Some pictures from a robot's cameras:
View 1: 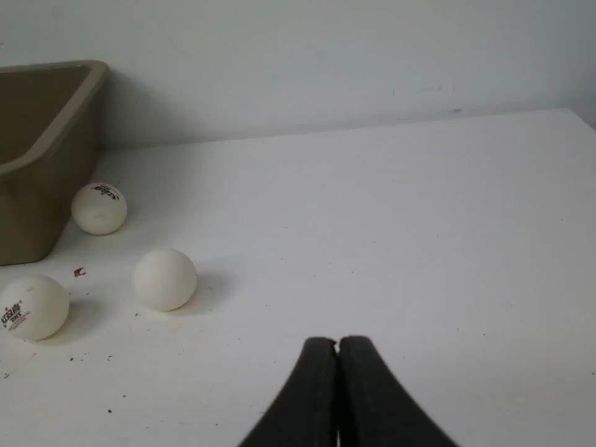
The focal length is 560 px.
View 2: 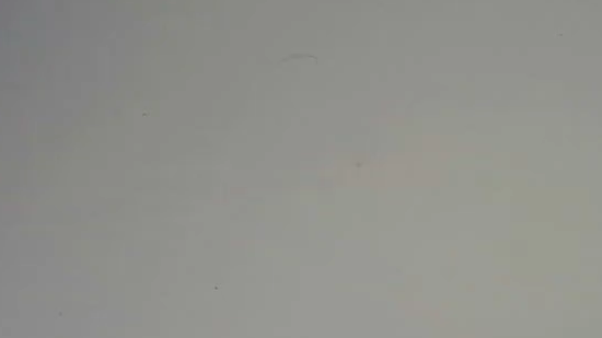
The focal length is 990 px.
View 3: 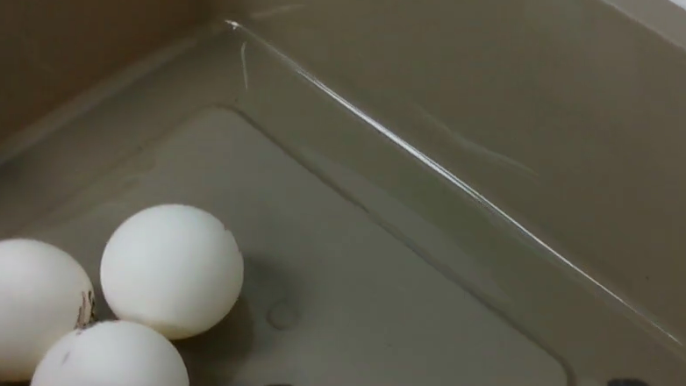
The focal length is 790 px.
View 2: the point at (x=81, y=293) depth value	38 cm
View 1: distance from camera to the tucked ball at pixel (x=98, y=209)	42 cm
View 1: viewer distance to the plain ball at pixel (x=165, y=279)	35 cm
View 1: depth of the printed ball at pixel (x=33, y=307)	33 cm
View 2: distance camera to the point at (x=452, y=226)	36 cm
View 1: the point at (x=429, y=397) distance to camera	30 cm
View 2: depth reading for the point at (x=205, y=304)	36 cm
